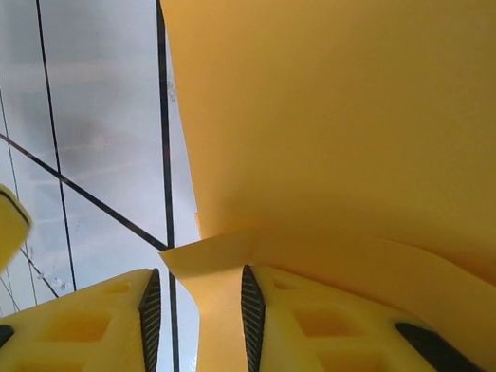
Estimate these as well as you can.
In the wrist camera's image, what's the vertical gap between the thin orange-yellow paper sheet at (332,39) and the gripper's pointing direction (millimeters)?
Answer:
Up 60 mm.
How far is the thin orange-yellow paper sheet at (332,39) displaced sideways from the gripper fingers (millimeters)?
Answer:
Right 23 mm.
